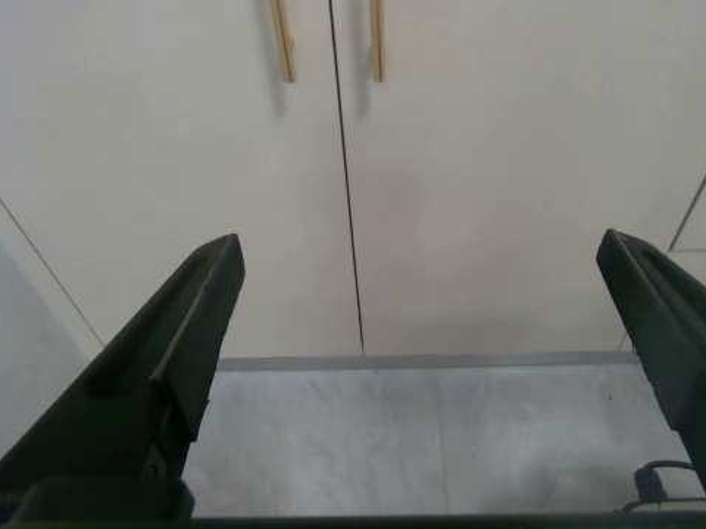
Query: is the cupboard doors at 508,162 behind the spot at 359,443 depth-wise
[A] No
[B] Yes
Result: A
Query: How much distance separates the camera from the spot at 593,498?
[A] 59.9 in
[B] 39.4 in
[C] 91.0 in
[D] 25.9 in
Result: D
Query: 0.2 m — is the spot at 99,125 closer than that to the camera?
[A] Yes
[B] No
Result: B
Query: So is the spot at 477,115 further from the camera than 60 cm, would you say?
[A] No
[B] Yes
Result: A
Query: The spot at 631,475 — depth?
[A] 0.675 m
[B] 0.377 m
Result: A
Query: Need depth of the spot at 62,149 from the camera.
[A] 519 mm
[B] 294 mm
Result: A
